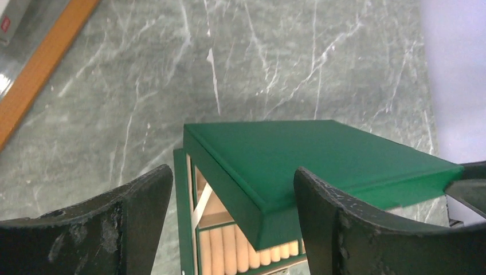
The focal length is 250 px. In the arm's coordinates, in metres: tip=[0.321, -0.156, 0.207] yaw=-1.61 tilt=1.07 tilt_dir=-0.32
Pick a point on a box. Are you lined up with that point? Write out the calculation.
Box: at (238, 160)
Spot straight below the gripper: (202, 167)
Gap right in the picture ≈ 0.019 m
Gap up in the picture ≈ 0.006 m
Picture right, in the arm's axes = (cos(yaw), sin(yaw)) = (cos(-1.61), sin(-1.61)) = (-0.039, -0.999)
Picture up, in the arm's axes = (-sin(yaw), cos(yaw)) = (0.999, -0.039)
Move = gap right × picture right + gap up × picture up = 0.019 × (-0.039, -0.999) + 0.006 × (0.999, -0.039) = (0.005, -0.019) m
Goal = tip + move = (0.321, -0.156) + (0.005, -0.019) = (0.326, -0.175) m
Distance to move = √(0.005² + (-0.019)²) = 0.01965 m
Lined up (within 0.02 m)? 0.01965 < 0.02, so yes
